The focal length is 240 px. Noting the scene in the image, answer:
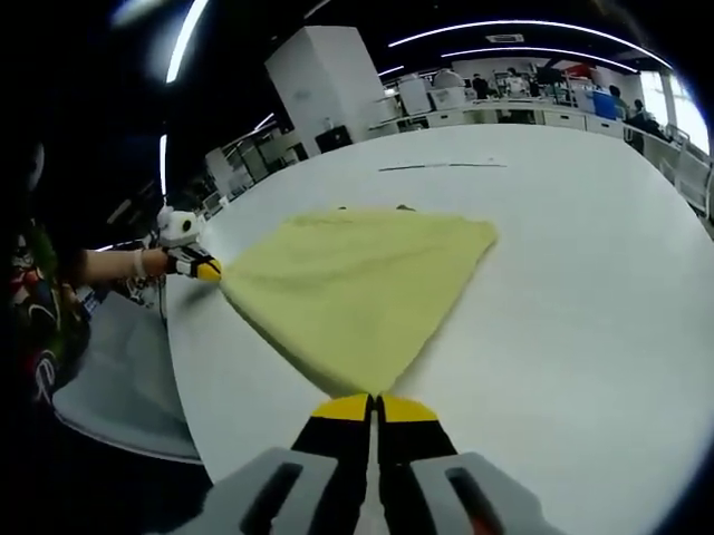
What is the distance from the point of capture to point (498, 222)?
21.9cm

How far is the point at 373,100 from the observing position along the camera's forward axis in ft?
7.938

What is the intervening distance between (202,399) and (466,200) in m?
0.388

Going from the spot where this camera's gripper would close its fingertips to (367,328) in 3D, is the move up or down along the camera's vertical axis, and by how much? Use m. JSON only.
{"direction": "up", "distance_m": 0.025}

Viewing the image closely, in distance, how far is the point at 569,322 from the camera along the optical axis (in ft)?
0.376

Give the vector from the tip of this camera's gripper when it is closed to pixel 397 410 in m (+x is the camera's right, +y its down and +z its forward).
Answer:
(0.000, -0.002, -0.039)

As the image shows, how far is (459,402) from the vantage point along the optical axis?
0.113 meters

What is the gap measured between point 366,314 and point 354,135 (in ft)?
9.412

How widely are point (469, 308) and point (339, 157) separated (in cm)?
98.1

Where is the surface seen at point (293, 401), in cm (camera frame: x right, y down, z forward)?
(-5.5, 8.4, 14.7)

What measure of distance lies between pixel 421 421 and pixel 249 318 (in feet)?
0.733

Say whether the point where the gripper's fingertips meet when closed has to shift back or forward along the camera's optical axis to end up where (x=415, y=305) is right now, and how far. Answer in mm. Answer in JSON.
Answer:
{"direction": "forward", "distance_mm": 34}

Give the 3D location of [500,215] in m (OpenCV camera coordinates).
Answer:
(0.145, -0.078, 0.226)

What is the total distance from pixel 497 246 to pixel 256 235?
0.475m

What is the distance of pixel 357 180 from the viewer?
1.682 feet

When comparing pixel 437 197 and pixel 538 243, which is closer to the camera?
pixel 538 243

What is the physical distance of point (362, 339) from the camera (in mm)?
156

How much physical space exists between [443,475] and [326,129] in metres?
3.206

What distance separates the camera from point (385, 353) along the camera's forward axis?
14.2 cm

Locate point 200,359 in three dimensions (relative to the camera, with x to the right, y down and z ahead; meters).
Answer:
(-0.208, 0.091, 0.221)

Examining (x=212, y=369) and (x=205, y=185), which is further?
(x=205, y=185)

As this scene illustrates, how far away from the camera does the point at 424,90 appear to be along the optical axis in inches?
66.11

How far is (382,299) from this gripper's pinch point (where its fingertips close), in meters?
0.066

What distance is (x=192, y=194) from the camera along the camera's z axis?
4.115 metres

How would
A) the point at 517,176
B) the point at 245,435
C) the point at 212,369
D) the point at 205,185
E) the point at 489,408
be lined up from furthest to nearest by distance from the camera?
the point at 205,185, the point at 517,176, the point at 212,369, the point at 245,435, the point at 489,408

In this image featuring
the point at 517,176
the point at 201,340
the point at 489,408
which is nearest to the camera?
the point at 489,408

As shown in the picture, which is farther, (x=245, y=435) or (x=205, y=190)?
(x=205, y=190)
